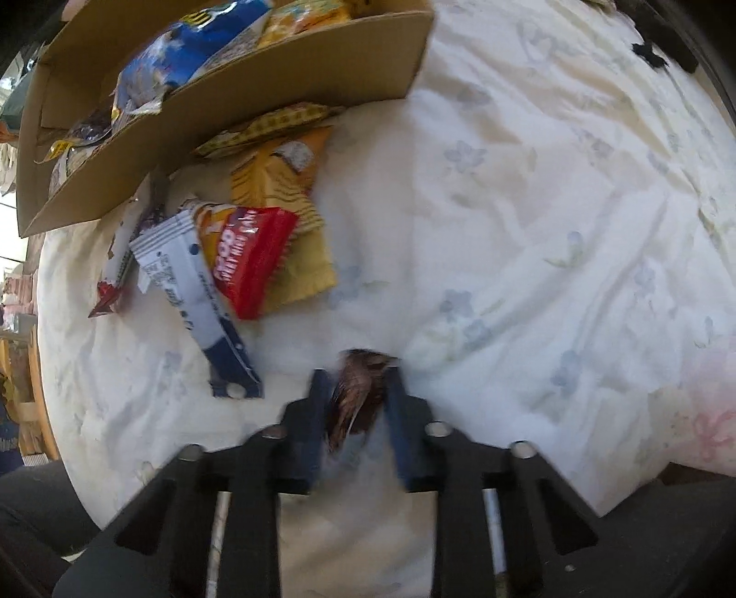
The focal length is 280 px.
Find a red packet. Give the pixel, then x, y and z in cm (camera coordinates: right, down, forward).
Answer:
(253,258), at (-3.8, -1.8, 10.0)

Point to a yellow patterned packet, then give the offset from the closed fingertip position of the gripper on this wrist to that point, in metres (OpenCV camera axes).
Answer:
(276,122), offset (-0.043, -0.132, -0.008)

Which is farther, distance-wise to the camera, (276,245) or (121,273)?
(121,273)

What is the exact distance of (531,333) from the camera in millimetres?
107

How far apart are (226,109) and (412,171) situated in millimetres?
97

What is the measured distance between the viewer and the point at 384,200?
5.03 inches

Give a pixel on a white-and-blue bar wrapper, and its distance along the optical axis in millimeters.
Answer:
[193, 285], 97 millimeters

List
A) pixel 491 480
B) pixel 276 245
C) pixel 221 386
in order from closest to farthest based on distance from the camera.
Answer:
pixel 491 480
pixel 276 245
pixel 221 386

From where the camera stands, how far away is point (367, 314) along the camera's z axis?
12.3 cm

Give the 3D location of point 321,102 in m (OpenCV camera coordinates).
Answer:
(-0.019, -0.110, 0.124)

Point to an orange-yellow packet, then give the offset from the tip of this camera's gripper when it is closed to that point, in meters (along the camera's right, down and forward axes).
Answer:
[276,184], offset (-0.036, -0.089, -0.018)

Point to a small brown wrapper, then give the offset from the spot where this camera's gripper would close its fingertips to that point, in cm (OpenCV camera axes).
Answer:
(359, 396), offset (0.0, -0.2, -2.5)

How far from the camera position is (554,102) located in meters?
0.11

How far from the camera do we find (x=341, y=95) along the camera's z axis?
0.401 ft

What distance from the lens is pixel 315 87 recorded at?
105mm

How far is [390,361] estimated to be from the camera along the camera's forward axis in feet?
0.38

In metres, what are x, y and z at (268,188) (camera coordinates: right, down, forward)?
(-0.037, -0.050, 0.109)

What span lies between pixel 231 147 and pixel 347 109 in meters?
0.07

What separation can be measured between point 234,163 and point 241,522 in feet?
0.52

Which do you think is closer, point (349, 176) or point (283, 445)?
point (283, 445)

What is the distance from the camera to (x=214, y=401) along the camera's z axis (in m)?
0.13

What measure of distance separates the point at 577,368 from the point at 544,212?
0.08 m
